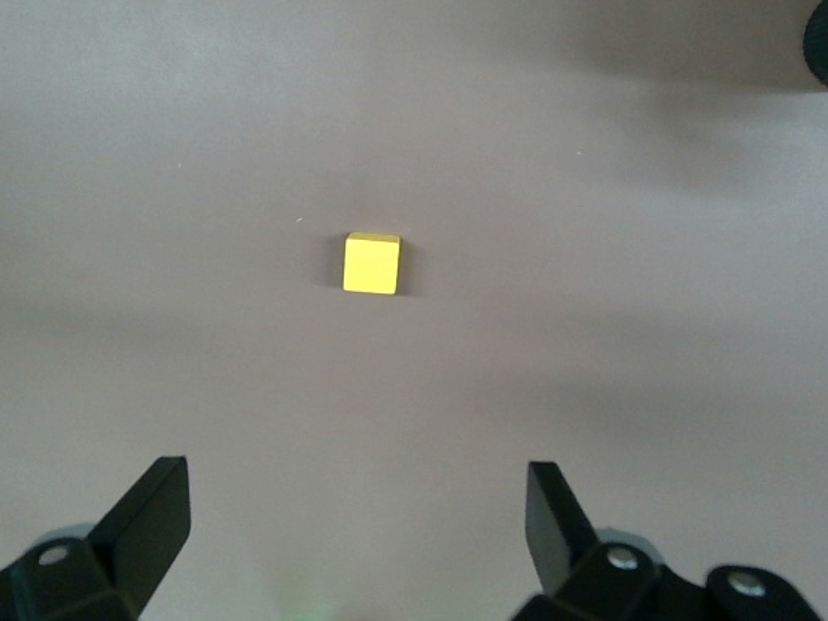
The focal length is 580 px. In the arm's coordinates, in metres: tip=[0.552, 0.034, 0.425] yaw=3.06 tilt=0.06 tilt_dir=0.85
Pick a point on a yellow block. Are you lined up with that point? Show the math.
Yellow block: at (373, 255)
Going straight down, the gripper lands at: (402, 254)
Gap right in the picture ≈ -0.027 m
Gap up in the picture ≈ 0.006 m
Picture right, in the arm's axes = (cos(yaw), sin(yaw)) = (cos(3.06), sin(3.06)) = (-0.997, 0.082)
Picture up, in the arm's axes = (-sin(yaw), cos(yaw)) = (-0.082, -0.997)
Move = gap right × picture right + gap up × picture up = -0.027 × (-0.997, 0.082) + 0.006 × (-0.082, -0.997) = (0.026, -0.008) m
Target = tip + move = (0.552, 0.034) + (0.026, -0.008) = (0.578, 0.026) m
Distance to move = √(0.026² + (-0.008)²) = 0.027 m
Lined up (within 0.02 m)? 0.027 ≥ 0.02, so no
